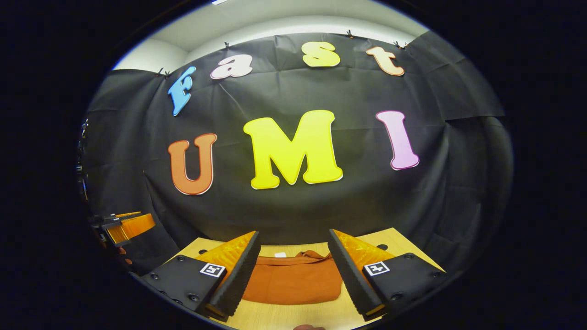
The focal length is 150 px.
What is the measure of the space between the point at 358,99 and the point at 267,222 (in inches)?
28.26

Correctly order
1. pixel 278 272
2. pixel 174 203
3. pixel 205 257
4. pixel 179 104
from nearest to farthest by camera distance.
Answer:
pixel 205 257 < pixel 278 272 < pixel 179 104 < pixel 174 203

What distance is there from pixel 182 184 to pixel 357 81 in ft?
3.254

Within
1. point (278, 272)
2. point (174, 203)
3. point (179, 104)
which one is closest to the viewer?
point (278, 272)

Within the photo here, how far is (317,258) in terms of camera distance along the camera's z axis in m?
0.481

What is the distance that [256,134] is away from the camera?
1.737 ft

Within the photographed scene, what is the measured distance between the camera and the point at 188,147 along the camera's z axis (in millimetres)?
537

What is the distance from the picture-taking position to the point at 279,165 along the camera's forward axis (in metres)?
0.534

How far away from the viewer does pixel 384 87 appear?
1.687ft

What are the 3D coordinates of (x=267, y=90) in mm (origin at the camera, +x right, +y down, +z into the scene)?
(-110, -368, 526)

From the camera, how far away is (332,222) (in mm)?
565

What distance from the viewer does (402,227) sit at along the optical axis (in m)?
0.565

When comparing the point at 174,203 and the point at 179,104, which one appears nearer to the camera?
the point at 179,104

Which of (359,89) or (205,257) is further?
(359,89)

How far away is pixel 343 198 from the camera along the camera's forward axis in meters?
0.538

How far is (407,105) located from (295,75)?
57.6cm

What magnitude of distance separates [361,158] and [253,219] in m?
0.522

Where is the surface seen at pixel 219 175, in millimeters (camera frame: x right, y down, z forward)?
(-307, 30, 549)

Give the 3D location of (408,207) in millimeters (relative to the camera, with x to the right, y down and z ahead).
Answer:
(572, 220, 544)

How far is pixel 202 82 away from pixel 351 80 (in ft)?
2.397

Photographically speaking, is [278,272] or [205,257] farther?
[278,272]

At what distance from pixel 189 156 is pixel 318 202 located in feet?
1.978

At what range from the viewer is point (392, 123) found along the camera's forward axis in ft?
1.683
